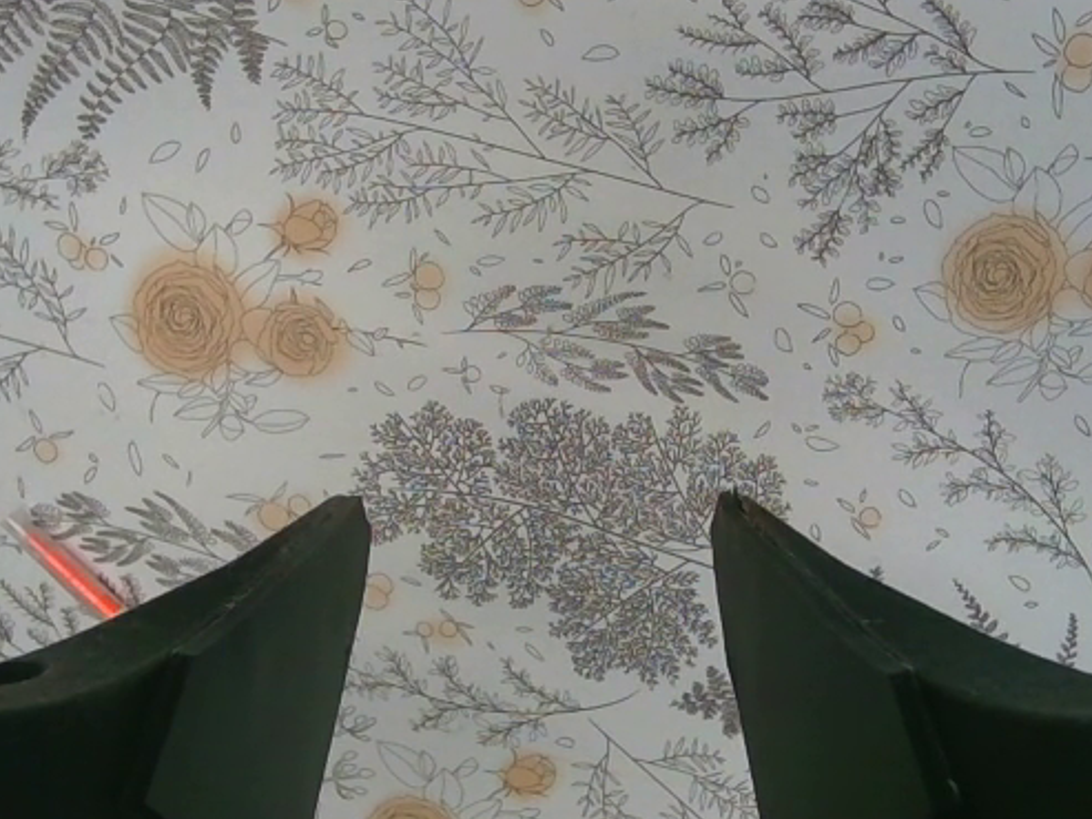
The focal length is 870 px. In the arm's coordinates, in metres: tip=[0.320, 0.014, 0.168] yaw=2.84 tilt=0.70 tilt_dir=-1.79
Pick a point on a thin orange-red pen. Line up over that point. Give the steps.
Thin orange-red pen: pixel (65, 567)
Going straight down, the gripper lands at: (574, 380)
Error right in the picture ~ -0.191 m
Error up in the picture ~ -0.073 m
Picture right, in the arm's axes = (cos(yaw), sin(yaw)) = (cos(2.84), sin(2.84)) = (-0.955, 0.297)
Picture up, in the arm's axes = (-sin(yaw), cos(yaw)) = (-0.297, -0.955)
Move = error right * picture right + error up * picture up = -0.191 * (-0.955, 0.297) + (-0.073) * (-0.297, -0.955) = (0.204, 0.013) m
Target = tip + move = (0.320, 0.014) + (0.204, 0.013) = (0.524, 0.027) m
Length of the move = sqrt(0.204**2 + 0.013**2) = 0.204 m
Lined up to begin with (within 0.02 m)? 0.204 >= 0.02, so no
